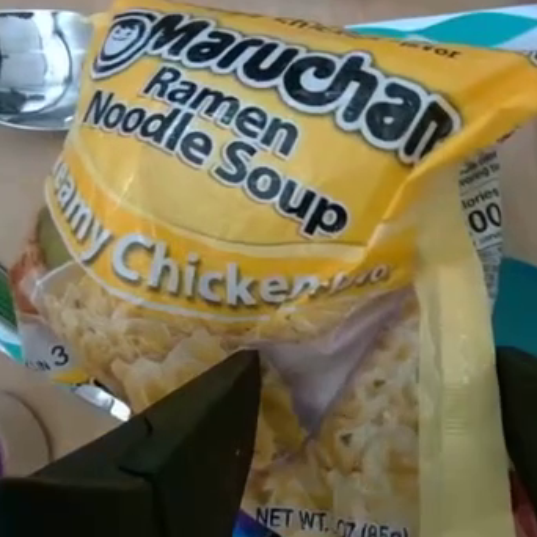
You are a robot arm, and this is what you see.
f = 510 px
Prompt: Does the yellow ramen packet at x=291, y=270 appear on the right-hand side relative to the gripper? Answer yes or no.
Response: No

